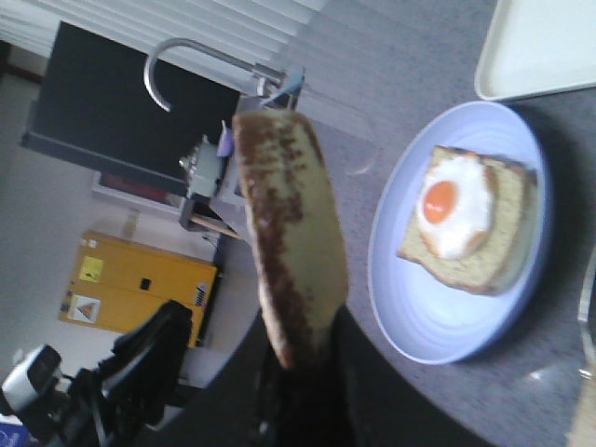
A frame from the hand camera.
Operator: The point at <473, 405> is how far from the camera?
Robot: The point at <473, 405> sits about 34.0 centimeters away.
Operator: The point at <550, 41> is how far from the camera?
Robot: The point at <550, 41> sits about 37.0 centimeters away.
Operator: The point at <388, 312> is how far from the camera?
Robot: The point at <388, 312> sits about 44.2 centimeters away.
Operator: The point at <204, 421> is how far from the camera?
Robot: The point at <204, 421> sits about 6.7 centimeters away.
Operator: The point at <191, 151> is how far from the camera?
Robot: The point at <191, 151> sits about 209.8 centimeters away.
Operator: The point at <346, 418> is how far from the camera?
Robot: The point at <346, 418> sits about 7.8 centimeters away.
